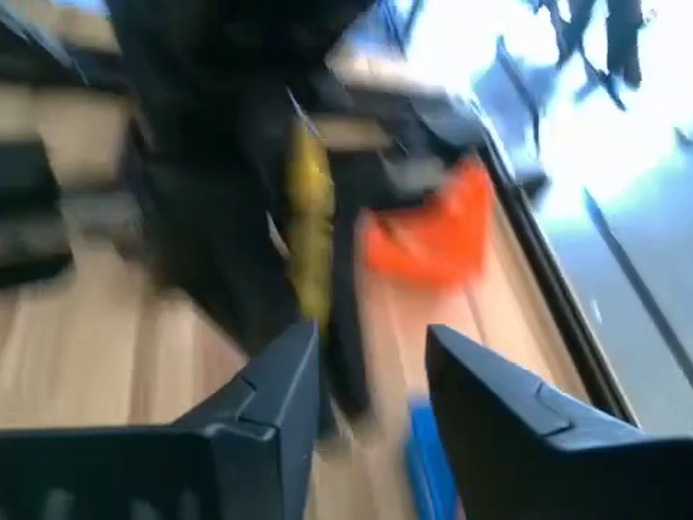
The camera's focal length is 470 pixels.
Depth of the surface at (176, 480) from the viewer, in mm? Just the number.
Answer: 35
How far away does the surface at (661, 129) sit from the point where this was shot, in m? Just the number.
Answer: 2.789
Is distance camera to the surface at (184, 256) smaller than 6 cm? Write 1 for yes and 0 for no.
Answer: 0
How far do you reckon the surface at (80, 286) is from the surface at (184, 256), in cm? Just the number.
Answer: 29.2
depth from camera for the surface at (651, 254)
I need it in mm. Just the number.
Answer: 2042
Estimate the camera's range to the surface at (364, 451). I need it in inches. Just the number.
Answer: 14.3
